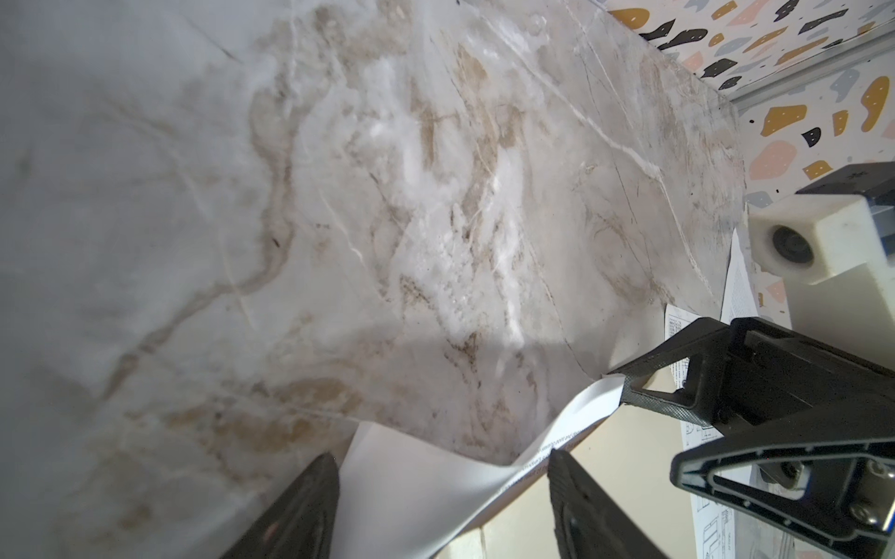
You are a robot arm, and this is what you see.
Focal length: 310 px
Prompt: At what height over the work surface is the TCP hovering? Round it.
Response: Approx. 0.02 m

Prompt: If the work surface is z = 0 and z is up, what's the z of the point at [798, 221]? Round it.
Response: Approx. 0.09 m

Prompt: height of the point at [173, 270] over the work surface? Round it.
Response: Approx. 0.00 m

